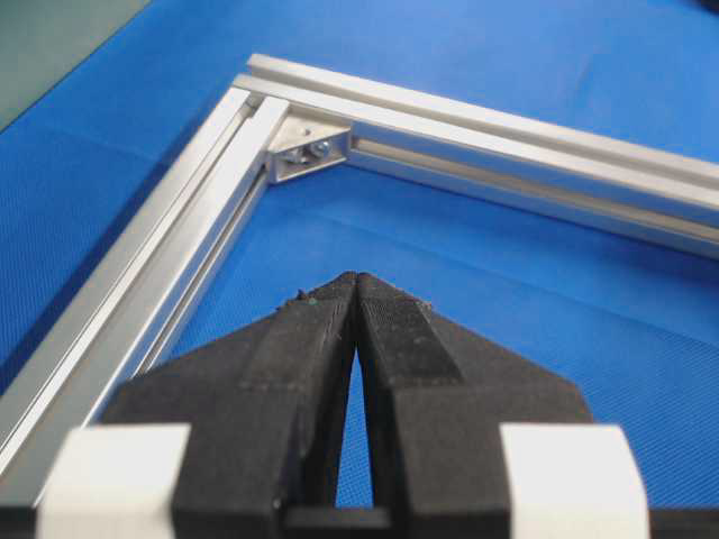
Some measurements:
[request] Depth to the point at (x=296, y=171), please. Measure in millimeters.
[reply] 321
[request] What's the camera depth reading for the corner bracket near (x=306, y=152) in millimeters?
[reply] 323
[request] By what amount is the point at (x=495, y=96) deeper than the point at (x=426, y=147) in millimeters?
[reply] 57
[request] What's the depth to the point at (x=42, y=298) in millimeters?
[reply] 276
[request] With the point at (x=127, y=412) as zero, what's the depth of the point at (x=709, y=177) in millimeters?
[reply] 218
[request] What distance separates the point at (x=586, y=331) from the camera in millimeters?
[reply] 273
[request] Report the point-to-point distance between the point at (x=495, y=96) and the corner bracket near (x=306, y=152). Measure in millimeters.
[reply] 116
